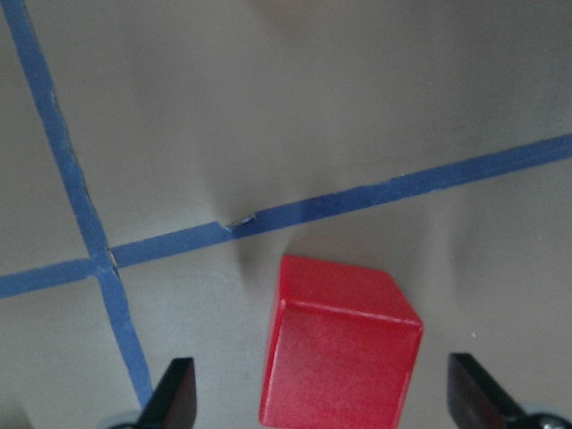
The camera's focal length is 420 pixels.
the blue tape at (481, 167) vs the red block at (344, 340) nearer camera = The red block.
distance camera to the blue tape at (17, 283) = 19 cm.
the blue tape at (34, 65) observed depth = 17 cm.
